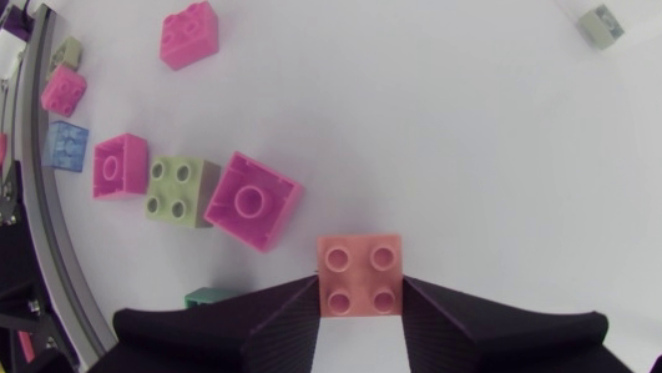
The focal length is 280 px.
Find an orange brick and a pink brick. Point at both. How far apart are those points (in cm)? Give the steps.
Orange brick: pixel (360, 275), depth: about 9.9 cm
Pink brick: pixel (253, 201), depth: about 11.3 cm
Gap across the image: about 5.2 cm
Depth gap = 11.3 - 9.9 = 1.4 cm
Distance = sqrt(gap across the image^2 + depth gap^2) = sqrt(5.2^2 + 1.4^2) = 5.4 cm
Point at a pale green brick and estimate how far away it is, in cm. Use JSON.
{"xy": [182, 191], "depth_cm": 10.8}
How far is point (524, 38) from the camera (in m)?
0.14
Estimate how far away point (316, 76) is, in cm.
13.2
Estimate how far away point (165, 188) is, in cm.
10.6
